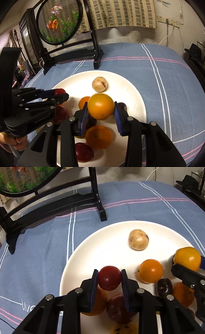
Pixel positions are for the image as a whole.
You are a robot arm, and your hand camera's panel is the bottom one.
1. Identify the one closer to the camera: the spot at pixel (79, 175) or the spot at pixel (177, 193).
the spot at pixel (177, 193)
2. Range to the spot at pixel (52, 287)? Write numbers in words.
sixteen centimetres
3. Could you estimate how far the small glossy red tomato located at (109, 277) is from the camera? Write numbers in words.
eleven centimetres
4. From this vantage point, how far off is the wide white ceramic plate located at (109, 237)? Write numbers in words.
nineteen centimetres
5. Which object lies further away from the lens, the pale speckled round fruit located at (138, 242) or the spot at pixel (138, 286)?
the pale speckled round fruit located at (138, 242)
